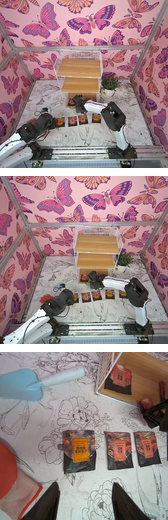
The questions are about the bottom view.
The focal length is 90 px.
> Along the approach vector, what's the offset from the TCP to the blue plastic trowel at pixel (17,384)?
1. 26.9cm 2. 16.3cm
2.
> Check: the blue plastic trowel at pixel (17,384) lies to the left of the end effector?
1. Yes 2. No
1.
